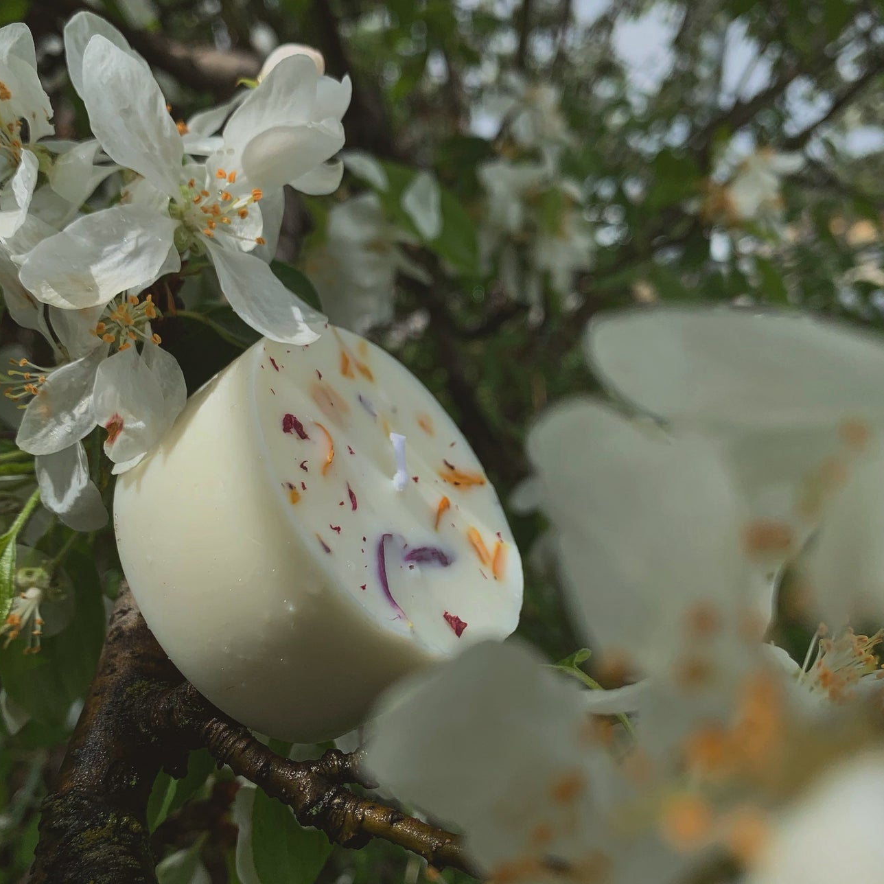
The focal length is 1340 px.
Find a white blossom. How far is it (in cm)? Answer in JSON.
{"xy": [193, 191], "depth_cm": 18.1}
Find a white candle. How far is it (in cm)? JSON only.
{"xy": [313, 537], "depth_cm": 16.1}
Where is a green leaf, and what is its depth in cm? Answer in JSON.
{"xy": [59, 653], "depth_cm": 21.0}
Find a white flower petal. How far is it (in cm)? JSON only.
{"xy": [640, 528], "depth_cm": 11.6}
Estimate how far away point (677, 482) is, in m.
0.115
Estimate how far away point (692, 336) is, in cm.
11.6
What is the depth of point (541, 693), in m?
0.118
